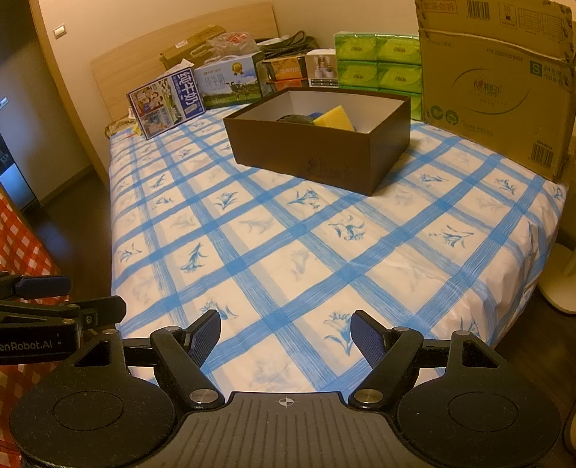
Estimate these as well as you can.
I'd like the distance from the camera to pixel (403, 32). (Unit: centimetres) A rough figure will do. Spell it out.

Ninety-eight centimetres

What's the depth of pixel (193, 33) in this frame (centimetres)? A rough figure will do. Spell it out.

One hundred forty-two centimetres

Say whether pixel (93, 189) sits closer to the lens than pixel (373, 113) does. Return a boolean.

False

